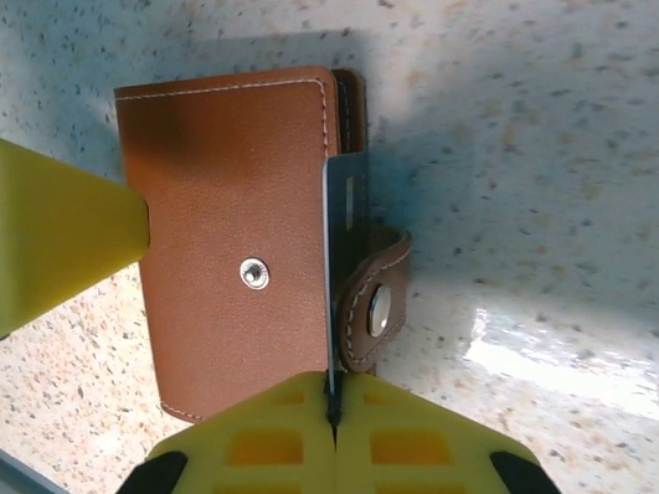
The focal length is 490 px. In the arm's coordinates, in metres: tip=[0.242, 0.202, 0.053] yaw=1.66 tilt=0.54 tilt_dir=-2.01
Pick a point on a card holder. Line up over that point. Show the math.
Card holder: at (226, 152)
Spot straight below the gripper: (383, 347)
Offset right in the image ≈ -0.044 m
Offset up in the image ≈ 0.044 m
Image right, in the arm's axes = (cos(yaw), sin(yaw)) = (cos(1.66), sin(1.66)) = (-0.089, 0.996)
Image up, in the arm's axes = (-sin(yaw), cos(yaw)) = (-0.996, -0.089)
Move = offset right × image right + offset up × image up = -0.044 × (-0.089, 0.996) + 0.044 × (-0.996, -0.089) = (-0.040, -0.048) m
Target = tip + move = (0.242, 0.202) + (-0.040, -0.048) = (0.202, 0.154) m
Length of the move = √((-0.040)² + (-0.048)²) = 0.062 m
Lined up already (within 0.02 m)? 0.062 ≥ 0.02, so no
